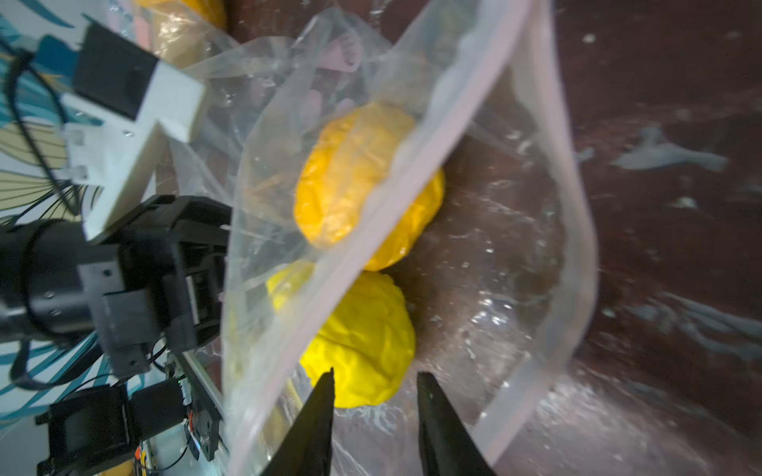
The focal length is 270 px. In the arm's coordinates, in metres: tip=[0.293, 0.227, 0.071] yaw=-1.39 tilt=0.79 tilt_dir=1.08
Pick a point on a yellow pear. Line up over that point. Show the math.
Yellow pear: pixel (362, 342)
Where the gripper would land: (447, 335)
Offset right in the image ≈ -0.023 m
Offset up in the image ≈ 0.003 m
Image right, in the arm's axes = (cos(yaw), sin(yaw)) = (cos(-1.39), sin(-1.39)) = (0.180, -0.984)
Image up, in the arm's axes = (-sin(yaw), cos(yaw)) = (0.984, 0.180)
Move = offset right × image right + offset up × image up = -0.023 × (0.180, -0.984) + 0.003 × (0.984, 0.180) = (-0.001, 0.023) m
Goal = tip + move = (0.293, 0.227) + (-0.001, 0.023) = (0.292, 0.250) m
Distance to move = √((-0.001)² + 0.023²) = 0.023 m
Already lined up (within 0.02 m)? 0.023 ≥ 0.02, so no
